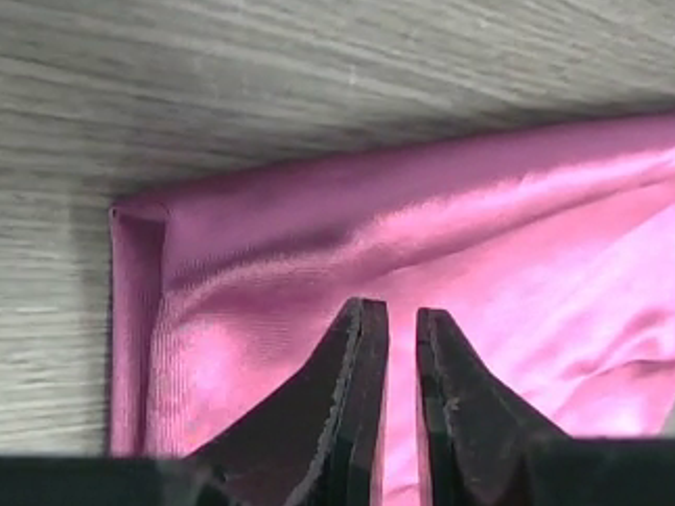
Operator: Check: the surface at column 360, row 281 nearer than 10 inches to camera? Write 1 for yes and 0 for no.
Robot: 1
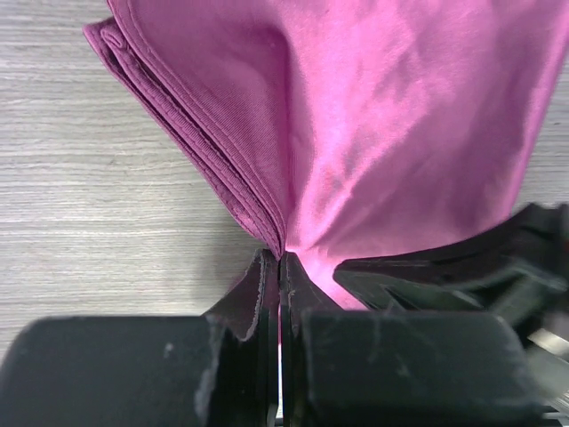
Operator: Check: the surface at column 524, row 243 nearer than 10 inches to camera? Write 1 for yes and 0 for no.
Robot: 1
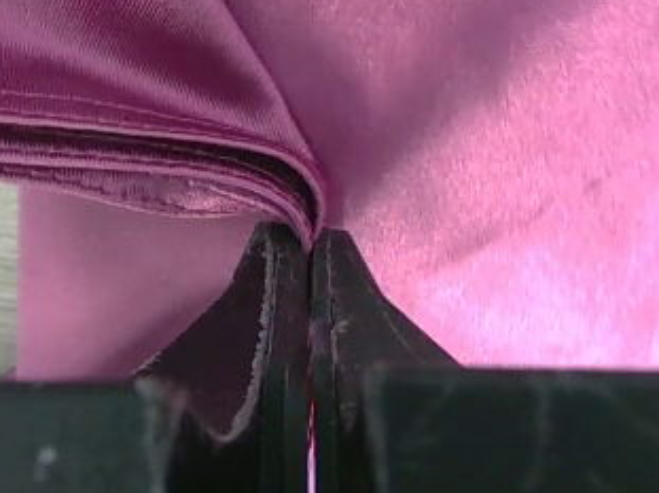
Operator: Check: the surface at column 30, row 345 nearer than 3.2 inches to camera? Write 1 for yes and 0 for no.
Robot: 0
